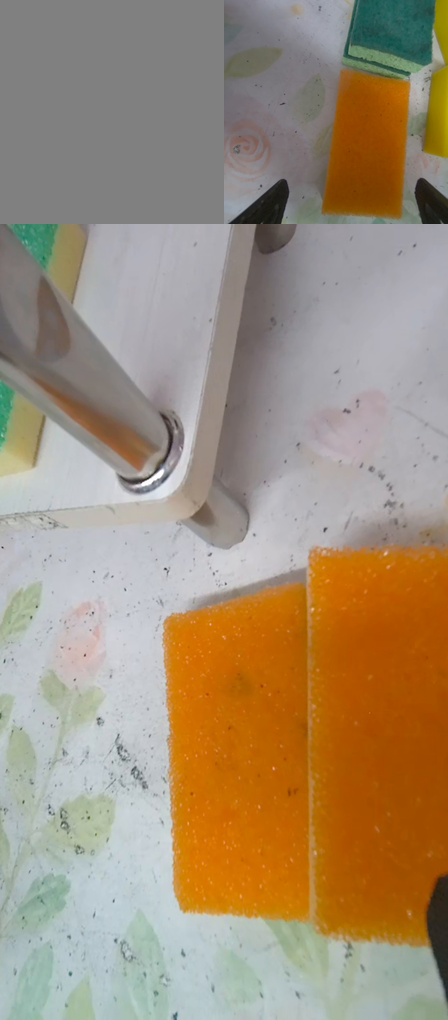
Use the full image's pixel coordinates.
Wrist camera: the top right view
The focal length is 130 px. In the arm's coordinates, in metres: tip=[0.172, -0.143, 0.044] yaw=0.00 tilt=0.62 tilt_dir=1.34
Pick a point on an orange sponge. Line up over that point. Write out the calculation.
Orange sponge: pixel (368, 145)
Spot straight below the gripper: (348, 180)
Gap right in the image ≈ 0.018 m
Gap up in the image ≈ 0.027 m
Image right, in the arm's axes = (cos(yaw), sin(yaw)) = (cos(0.00), sin(0.00)) = (1.000, 0.000)
Image up, in the arm's axes = (-sin(yaw), cos(yaw)) = (0.000, 1.000)
Move = gap right * image right + gap up * image up = 0.018 * (1.000, 0.000) + 0.027 * (0.000, 1.000) = (0.018, 0.027) m
Target = tip + move = (0.172, -0.143) + (0.018, 0.027) = (0.190, -0.116) m
Length of the move = sqrt(0.018^2 + 0.027^2) = 0.032 m
Already lined up (within 0.02 m)? 0.032 >= 0.02, so no
